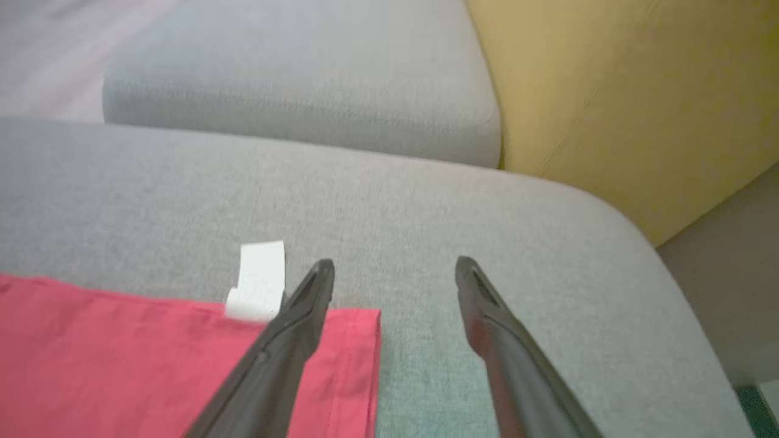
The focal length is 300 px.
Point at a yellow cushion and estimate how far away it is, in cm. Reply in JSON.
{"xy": [608, 92], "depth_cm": 30.2}
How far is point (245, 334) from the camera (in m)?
0.152
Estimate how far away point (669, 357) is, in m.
0.199
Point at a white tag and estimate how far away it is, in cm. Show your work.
Position in the image: (258, 279)
Edges: (238, 274), (285, 286)
Span in the image = sqrt((285 - 238)^2 + (286 - 274)^2) = 49 px
Physical span ≈ 2.8 cm
Depth = focal length * physical span / span in the image = 300 * 2.8 / 49 = 17.1 cm
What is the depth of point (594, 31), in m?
0.293
